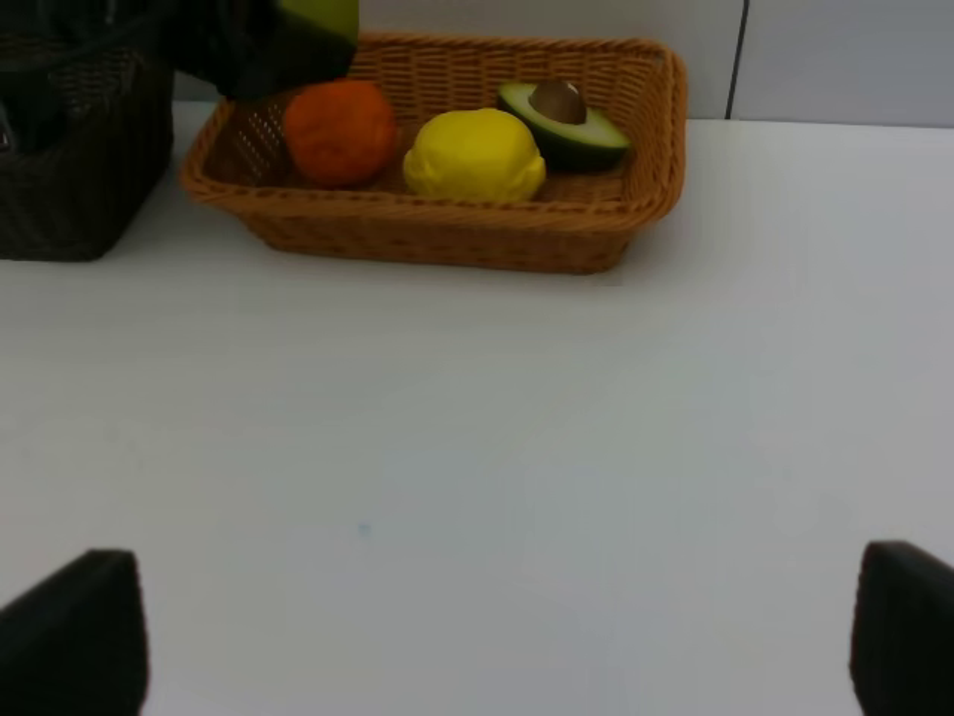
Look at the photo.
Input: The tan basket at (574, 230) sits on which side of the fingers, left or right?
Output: right
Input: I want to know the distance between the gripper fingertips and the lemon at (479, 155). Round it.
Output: 44 cm
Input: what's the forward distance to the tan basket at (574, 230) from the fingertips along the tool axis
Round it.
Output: 38 cm
